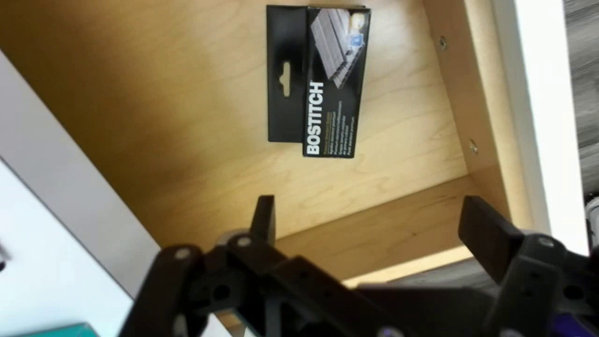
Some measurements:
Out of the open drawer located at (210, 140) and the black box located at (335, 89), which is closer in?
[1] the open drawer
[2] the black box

[2]

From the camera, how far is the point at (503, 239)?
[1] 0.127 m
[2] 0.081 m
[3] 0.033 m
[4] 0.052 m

[1]

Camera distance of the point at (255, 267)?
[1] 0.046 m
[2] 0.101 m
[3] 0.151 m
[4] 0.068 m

[2]

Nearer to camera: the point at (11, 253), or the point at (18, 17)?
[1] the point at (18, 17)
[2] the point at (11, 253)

[2]

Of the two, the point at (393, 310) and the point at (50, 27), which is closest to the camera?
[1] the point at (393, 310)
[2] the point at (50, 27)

[1]

